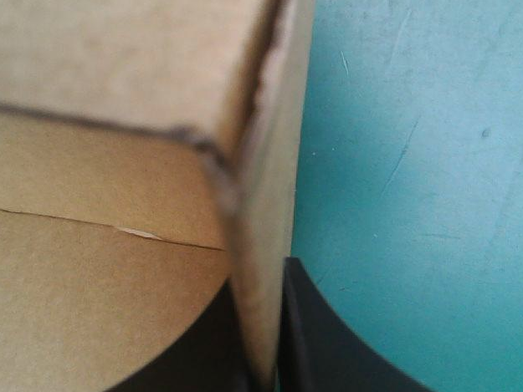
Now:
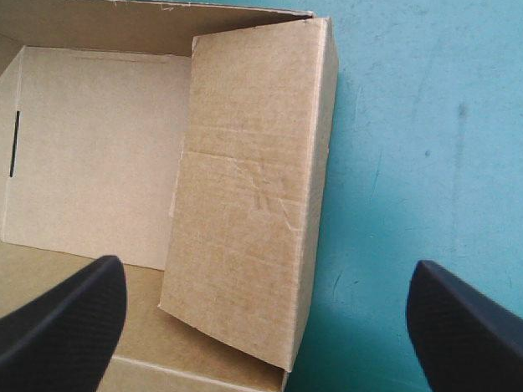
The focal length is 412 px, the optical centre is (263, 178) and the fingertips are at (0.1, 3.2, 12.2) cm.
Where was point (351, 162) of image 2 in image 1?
[371, 127]
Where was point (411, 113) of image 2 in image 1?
[477, 66]
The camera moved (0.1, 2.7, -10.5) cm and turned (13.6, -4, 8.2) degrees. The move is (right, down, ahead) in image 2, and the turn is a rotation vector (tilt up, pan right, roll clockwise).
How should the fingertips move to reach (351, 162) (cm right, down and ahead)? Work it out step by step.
In image 1: (371, 127)
Lens distortion: small
With the camera's turn undone = (371, 127) rotated by (-13.6, 4, -8.2) degrees = (400, 208)
Disparity in x = 400 - 351 = 49 px
Pixels from centre = 400 - 263 = 137 px
Depth = (focal length * move right - pixels from centre * move ahead) / disparity = (412 * 0.1 - 137 * (-10.5)) / 49 = (41.2 - (-1438.5)) / 49 = 1479.7 / 49 = 30.2 cm
Right of the camera = (x - centre x) * depth / focal length = (351 - 263) * 30.2 / 412 = 6.5 cm
Down from the camera = (y - centre y) * depth / focal length = (162 - 178) * 30.2 / 412 = -1.2 cm
Offset = (right, down, depth) - fingertips = (6.5, -1.2, 30.2) - (0.1, 3.2, 12.2) = (6.4, -4.4, 18.0) cm
Would closing now pinch that exact spot? no
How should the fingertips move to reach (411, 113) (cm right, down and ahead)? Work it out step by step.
In image 1: (477, 66)
Lens distortion: small
With the camera's turn undone = (477, 66) rotated by (-13.6, 4, -8.2) degrees = (493, 133)
Disparity in x = 493 - 411 = 82 px
Pixels from centre = 493 - 263 = 230 px
Depth = (focal length * move right - pixels from centre * move ahead) / disparity = (412 * 0.1 - 230 * (-10.5)) / 82 = (41.2 - (-2415)) / 82 = 2456.2 / 82 = 30.0 cm
Right of the camera = (x - centre x) * depth / focal length = (411 - 263) * 30.0 / 412 = 10.8 cm
Down from the camera = (y - centre y) * depth / focal length = (113 - 178) * 30.0 / 412 = -4.7 cm
Offset = (right, down, depth) - fingertips = (10.8, -4.7, 30.0) - (0.1, 3.2, 12.2) = (10.7, -7.9, 17.8) cm
Would closing now pinch that exact spot? no
